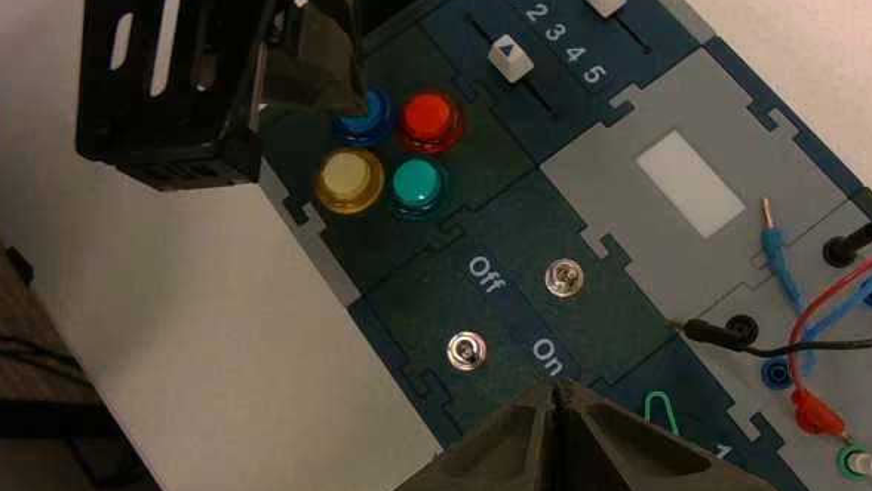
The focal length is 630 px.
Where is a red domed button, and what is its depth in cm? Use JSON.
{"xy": [432, 126], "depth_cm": 28.7}
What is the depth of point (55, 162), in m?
0.406
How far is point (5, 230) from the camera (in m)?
0.400
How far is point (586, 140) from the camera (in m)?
0.289
